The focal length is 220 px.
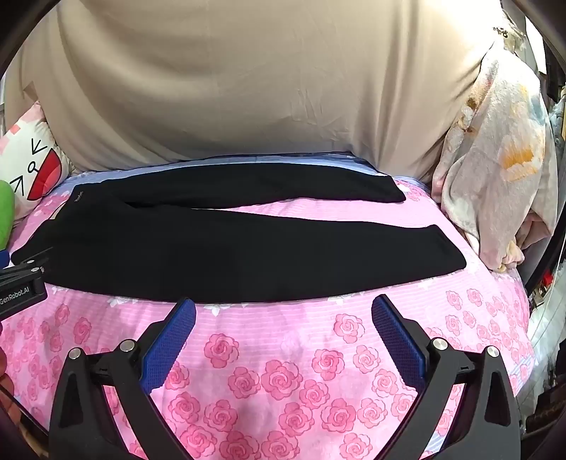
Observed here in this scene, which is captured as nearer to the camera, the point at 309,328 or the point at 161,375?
the point at 161,375

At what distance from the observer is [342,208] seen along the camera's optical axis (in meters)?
0.409

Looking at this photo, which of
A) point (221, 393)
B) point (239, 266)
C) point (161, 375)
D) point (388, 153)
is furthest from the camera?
point (388, 153)

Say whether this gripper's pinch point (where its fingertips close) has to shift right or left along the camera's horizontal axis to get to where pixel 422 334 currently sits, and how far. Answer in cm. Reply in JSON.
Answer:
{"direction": "right", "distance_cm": 5.6}

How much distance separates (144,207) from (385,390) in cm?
44.5

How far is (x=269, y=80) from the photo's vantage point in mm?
351

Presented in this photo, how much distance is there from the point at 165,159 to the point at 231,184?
26.2cm

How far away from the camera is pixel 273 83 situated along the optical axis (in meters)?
0.358

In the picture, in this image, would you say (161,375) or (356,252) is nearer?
(161,375)

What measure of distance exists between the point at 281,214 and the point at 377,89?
37.6cm

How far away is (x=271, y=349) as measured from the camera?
0.638ft

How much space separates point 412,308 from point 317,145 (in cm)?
43.7

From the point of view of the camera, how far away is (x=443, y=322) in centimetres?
21.8

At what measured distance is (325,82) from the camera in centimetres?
37.0

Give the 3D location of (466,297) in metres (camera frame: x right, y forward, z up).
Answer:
(0.291, 0.249, -0.095)

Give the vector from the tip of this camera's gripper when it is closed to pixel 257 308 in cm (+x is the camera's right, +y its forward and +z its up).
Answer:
(-3.0, 10.2, -4.1)

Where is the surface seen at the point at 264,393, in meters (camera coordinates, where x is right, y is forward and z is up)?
(-0.017, 0.157, -0.137)

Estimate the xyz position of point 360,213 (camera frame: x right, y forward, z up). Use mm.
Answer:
(146, 399, 46)

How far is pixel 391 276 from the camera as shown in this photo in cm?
27.5

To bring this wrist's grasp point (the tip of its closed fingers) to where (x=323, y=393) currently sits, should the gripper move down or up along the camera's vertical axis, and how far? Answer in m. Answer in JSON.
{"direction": "down", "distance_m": 0.104}

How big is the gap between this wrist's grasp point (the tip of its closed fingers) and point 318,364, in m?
0.106

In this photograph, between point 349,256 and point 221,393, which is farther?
point 349,256

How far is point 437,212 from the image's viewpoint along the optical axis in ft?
1.432

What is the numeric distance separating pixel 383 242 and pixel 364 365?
0.664 ft

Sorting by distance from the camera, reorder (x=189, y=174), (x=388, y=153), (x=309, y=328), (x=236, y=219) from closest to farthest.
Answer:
1. (x=309, y=328)
2. (x=236, y=219)
3. (x=189, y=174)
4. (x=388, y=153)

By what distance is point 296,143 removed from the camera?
0.505 metres

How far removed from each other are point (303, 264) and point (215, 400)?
192mm
